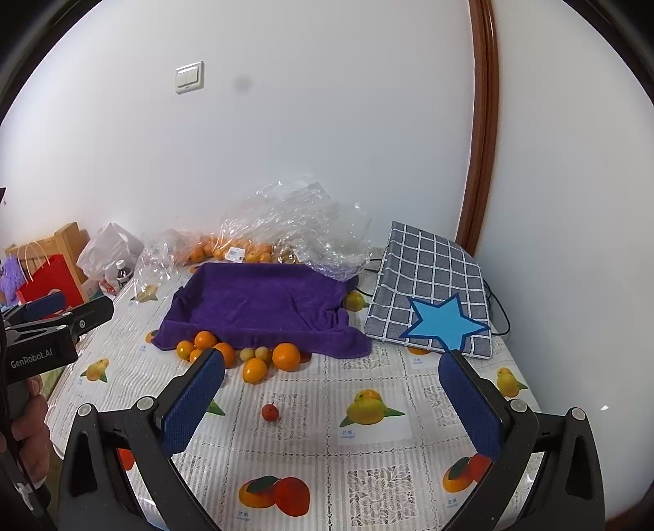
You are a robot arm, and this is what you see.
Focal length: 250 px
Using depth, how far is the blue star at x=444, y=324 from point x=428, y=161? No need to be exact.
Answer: 0.45m.
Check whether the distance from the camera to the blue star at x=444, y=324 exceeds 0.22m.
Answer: Yes.
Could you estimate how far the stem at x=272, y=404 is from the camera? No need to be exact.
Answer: 0.31m.
